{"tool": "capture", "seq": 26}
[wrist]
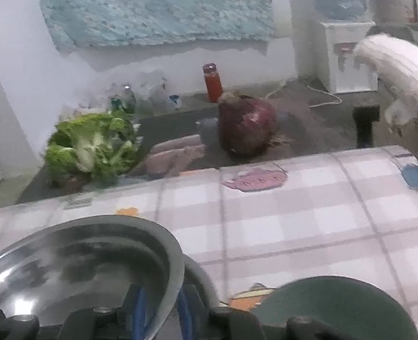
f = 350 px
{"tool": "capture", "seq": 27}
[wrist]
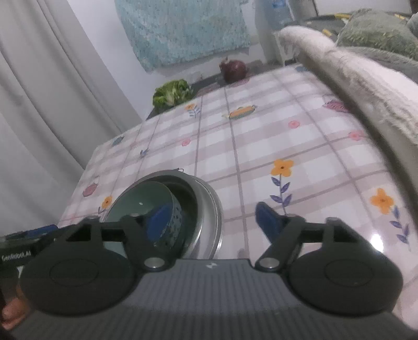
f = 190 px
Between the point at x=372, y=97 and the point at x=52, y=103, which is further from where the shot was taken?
The point at x=52, y=103.
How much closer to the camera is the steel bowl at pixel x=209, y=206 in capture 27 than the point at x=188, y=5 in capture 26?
157 cm.
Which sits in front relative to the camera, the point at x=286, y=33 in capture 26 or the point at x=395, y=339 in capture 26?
The point at x=395, y=339 in capture 26.
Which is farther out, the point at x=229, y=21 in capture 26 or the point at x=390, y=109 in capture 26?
The point at x=229, y=21 in capture 26.
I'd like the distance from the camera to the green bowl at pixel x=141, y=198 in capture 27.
About 23 cm.
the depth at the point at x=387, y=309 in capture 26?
About 19 cm.
